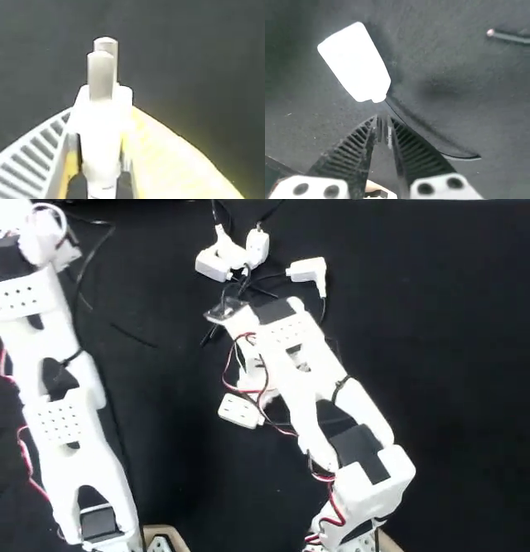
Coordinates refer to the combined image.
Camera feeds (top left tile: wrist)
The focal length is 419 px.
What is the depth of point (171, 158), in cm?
10.6
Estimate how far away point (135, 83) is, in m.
0.306
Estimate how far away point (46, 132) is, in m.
0.112
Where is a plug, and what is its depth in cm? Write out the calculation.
Position in the image: (103, 103)
Opposite edges: (68, 130), (121, 139)
Span in the image = sqrt((121 - 68)^2 + (139 - 130)^2) = 54 px
Real span: about 1.5 cm
Depth = focal length * real span / span in the image = 419 * 1.5 / 54 = 11.6 cm
